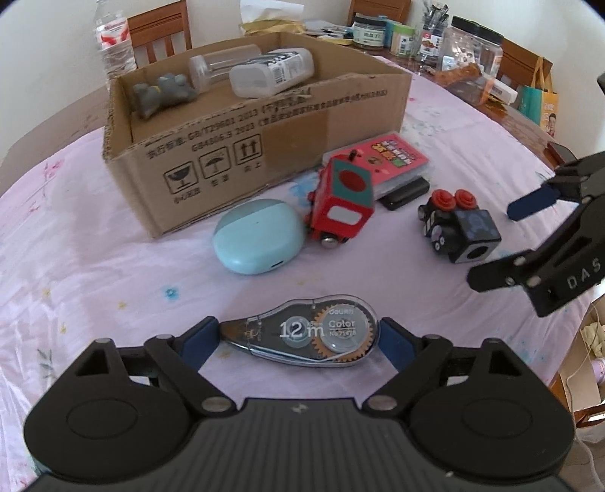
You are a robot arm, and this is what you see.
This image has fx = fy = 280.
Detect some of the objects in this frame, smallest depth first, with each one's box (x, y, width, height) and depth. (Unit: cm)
1. red toy train car: [306, 150, 68, 98]; 14.4 cm
2. cardboard box: [103, 33, 308, 204]; 15.4 cm
3. black toy train: [418, 189, 83, 74]; 17.0 cm
4. red card box: [323, 132, 105, 67]; 20.9 cm
5. clear plastic bottle: [229, 48, 86, 50]; 24.7 cm
6. gray toy figure: [132, 73, 66, 46]; 25.9 cm
7. clear plastic bottle: [189, 44, 72, 49]; 27.4 cm
8. clear plastic jar: [414, 20, 33, 50]; 43.1 cm
9. clear plastic jar: [390, 24, 25, 33]; 44.1 cm
10. clear plastic jar: [352, 14, 34, 36]; 45.2 cm

